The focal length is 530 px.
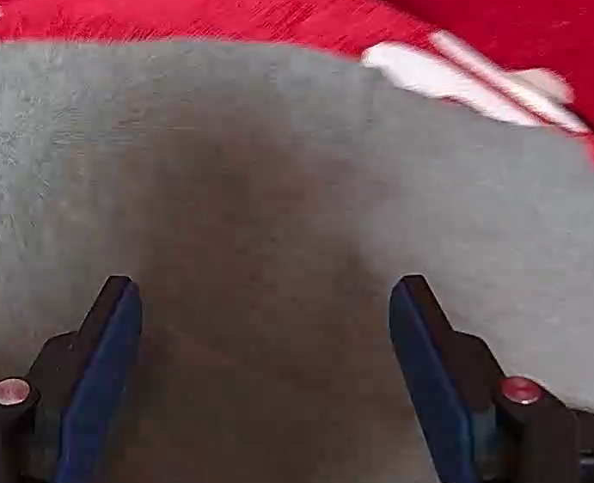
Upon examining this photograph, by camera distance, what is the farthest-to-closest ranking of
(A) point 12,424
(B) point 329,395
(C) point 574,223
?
(C) point 574,223, (B) point 329,395, (A) point 12,424

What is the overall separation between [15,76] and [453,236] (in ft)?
0.527

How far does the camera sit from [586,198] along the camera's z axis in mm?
208

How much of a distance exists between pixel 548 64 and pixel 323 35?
0.116 m

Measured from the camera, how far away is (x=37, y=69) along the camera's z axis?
0.528ft

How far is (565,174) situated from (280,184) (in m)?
0.130

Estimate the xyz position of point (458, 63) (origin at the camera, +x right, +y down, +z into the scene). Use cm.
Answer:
(8.3, -8.7, 24.8)

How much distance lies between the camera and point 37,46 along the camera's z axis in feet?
0.542

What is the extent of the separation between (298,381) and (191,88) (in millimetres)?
102

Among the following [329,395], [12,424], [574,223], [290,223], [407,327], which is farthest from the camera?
[574,223]

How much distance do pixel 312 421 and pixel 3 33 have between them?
0.651 feet

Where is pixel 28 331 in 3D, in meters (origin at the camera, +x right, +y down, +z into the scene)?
(-0.069, 0.026, 0.125)

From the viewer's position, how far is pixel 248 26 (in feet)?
0.734

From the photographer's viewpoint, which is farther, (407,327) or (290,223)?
(290,223)

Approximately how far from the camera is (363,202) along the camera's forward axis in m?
0.172

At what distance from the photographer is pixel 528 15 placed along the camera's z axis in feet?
0.710

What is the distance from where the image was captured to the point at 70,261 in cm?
13.8

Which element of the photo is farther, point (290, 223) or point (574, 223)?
point (574, 223)

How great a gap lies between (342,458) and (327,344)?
33mm

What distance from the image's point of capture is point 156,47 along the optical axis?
0.584 feet

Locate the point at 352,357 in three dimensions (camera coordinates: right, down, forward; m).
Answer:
(0.016, 0.033, 0.147)

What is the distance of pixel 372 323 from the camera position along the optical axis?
15.3cm

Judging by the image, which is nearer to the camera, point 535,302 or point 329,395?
point 329,395
